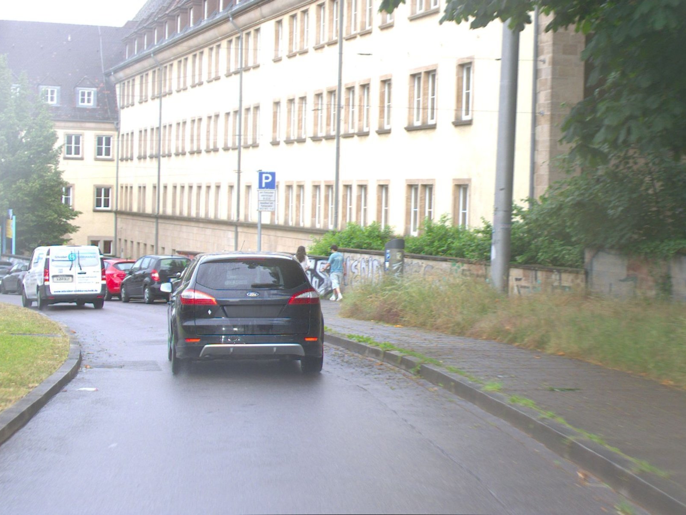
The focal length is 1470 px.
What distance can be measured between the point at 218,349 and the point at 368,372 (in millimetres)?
2415

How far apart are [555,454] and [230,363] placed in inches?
273

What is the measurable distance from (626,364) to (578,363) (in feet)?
3.01

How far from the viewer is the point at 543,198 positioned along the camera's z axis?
39997 mm

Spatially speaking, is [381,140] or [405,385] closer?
[405,385]

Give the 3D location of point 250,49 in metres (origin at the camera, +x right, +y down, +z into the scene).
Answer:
(-4.84, -10.76, 76.46)

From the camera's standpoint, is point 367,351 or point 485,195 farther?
point 485,195

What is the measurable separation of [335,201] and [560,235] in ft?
91.3

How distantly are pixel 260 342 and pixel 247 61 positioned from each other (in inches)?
2417

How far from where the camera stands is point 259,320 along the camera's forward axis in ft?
54.0

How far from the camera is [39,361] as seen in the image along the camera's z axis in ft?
59.8

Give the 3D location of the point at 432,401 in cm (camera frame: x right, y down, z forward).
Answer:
(88, 141, 1447)

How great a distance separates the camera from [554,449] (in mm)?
11068

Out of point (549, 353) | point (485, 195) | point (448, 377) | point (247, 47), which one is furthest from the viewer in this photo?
point (247, 47)

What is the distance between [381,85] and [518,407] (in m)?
45.1

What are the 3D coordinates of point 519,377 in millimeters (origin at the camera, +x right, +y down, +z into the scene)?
(1853, 1252, 15439)

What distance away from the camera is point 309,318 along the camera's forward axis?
16.5 meters

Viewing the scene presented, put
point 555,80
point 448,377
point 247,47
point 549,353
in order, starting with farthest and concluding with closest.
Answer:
point 247,47
point 555,80
point 549,353
point 448,377

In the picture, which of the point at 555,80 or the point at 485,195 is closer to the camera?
the point at 555,80

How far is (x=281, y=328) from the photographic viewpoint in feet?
53.7

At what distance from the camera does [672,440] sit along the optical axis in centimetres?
1048

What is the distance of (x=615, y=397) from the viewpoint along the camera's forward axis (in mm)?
13331

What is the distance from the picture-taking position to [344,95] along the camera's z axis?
6100cm
